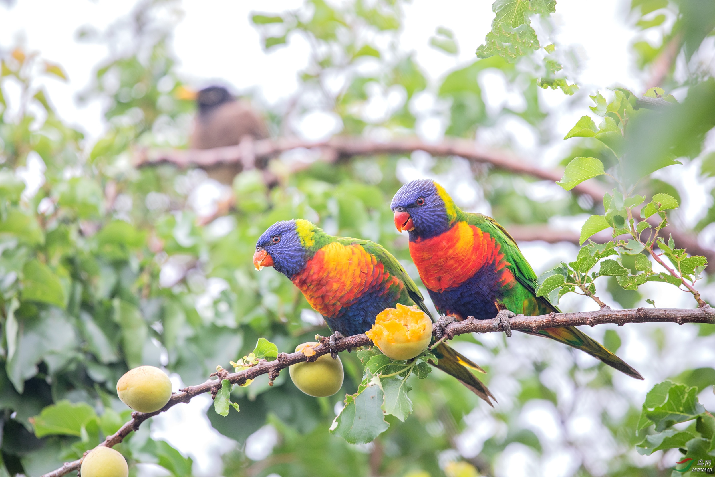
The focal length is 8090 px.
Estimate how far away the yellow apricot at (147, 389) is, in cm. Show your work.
Endpoints: (116, 389), (172, 389)
True size ≈ 4.5 cm
Size in the image = 172 − 116 = 56 px
Depth = focal length × true size ÷ size in the image = 8090 × 4.5 ÷ 56 = 650.1 cm
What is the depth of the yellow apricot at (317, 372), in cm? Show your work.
Endpoints: (316, 342), (316, 397)
True size ≈ 4.5 cm
Size in the image = 397 − 342 = 55 px
Depth = focal length × true size ÷ size in the image = 8090 × 4.5 ÷ 55 = 661.9 cm
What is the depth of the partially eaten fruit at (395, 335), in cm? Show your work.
Endpoints: (381, 351), (423, 312)
True size ≈ 4.8 cm
Size in the image = √((423 − 381)² + (351 − 312)²) = 57 px
Depth = focal length × true size ÷ size in the image = 8090 × 4.8 ÷ 57 = 681.3 cm
